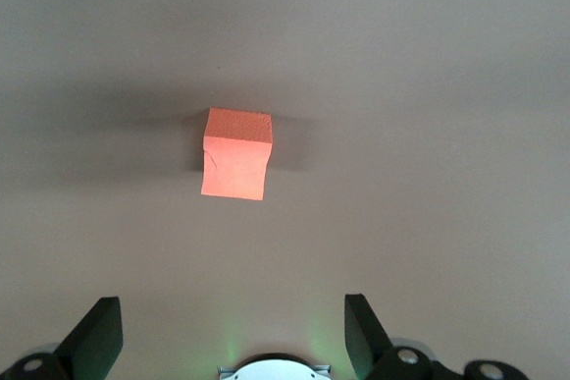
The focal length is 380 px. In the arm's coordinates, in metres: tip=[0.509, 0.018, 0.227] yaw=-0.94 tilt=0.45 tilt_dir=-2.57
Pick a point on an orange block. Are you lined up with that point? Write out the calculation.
Orange block: pixel (237, 136)
Going straight down, the gripper lands at: (250, 93)
Offset right in the image ≈ -0.009 m
Offset up in the image ≈ -0.019 m
Image right, in the arm's axes = (cos(yaw), sin(yaw)) = (cos(-0.94), sin(-0.94)) = (0.590, -0.808)
Image up, in the arm's axes = (-sin(yaw), cos(yaw)) = (0.808, 0.590)
Move = offset right × image right + offset up × image up = -0.009 × (0.590, -0.808) + (-0.019) × (0.808, 0.590) = (-0.021, -0.004) m
Goal = tip + move = (0.509, 0.018) + (-0.021, -0.004) = (0.488, 0.014) m
Length of the move = √((-0.021)² + (-0.004)²) = 0.021 m
Lined up (within 0.02 m)? 0.021 ≥ 0.02, so no
